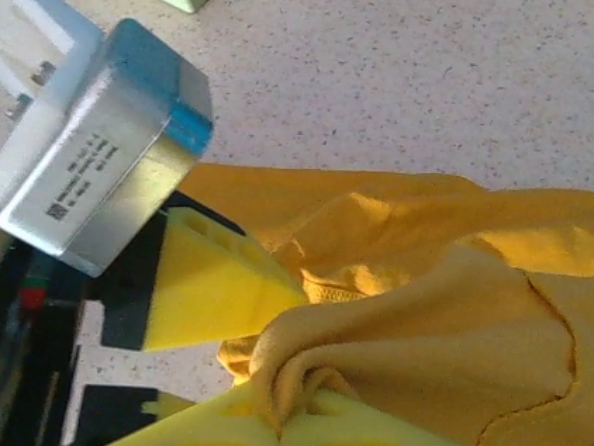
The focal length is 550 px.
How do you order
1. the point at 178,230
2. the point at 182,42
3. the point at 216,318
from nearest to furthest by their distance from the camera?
1. the point at 178,230
2. the point at 216,318
3. the point at 182,42

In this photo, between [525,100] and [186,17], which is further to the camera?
[186,17]

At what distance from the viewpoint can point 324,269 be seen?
13.30 inches

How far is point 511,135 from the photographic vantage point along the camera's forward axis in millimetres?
403

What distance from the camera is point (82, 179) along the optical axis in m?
0.107

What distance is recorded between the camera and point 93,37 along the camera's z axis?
0.333ft

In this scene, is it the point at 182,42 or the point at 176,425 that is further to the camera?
the point at 182,42

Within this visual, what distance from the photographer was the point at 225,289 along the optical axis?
0.630 ft

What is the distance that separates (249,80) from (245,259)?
0.298 m

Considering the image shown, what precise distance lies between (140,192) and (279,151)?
0.321 metres

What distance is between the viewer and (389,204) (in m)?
0.350

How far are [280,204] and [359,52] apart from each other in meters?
0.158

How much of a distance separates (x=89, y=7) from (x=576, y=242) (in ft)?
1.557

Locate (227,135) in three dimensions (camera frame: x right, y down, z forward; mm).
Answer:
(-56, -71, 442)

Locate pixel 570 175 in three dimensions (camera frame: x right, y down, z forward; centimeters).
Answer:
(18.8, -3.3, 38.4)

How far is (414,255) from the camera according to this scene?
1.102ft

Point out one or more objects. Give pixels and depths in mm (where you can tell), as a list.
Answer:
- inside-out t-shirt (496, 339)
- speckled table (453, 44): 441 mm

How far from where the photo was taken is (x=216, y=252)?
0.184 m
